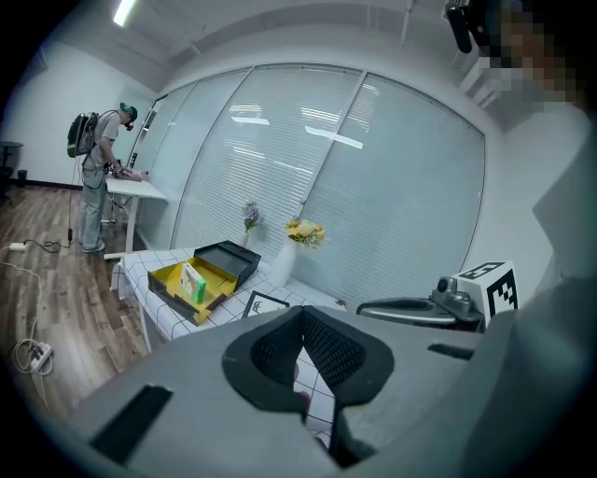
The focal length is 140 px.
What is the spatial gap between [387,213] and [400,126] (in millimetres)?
610

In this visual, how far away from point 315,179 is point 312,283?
0.611 metres

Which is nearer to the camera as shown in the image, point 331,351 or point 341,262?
point 331,351

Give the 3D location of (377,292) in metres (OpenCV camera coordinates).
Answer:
(0.446, 0.313, 0.725)

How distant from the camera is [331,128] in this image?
0.752 meters

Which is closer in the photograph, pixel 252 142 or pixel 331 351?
pixel 331 351

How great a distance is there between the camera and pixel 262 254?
0.894 metres

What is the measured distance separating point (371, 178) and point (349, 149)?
0.223 meters

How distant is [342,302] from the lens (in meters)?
0.751

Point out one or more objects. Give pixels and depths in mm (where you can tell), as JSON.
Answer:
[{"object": "person", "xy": [92, 176]}, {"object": "container", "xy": [168, 276]}, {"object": "package", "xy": [194, 280], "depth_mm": 327}]

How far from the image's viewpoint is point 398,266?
694mm

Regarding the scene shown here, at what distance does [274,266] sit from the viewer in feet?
2.158

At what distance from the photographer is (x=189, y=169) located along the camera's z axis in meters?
1.029

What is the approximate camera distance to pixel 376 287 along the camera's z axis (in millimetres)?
726

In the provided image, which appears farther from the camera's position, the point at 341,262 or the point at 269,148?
the point at 269,148

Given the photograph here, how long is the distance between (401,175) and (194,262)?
43.80 inches

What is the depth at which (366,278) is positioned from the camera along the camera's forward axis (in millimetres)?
739

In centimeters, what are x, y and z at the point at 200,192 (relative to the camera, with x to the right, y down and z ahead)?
(-84.9, -39.0, 102.2)
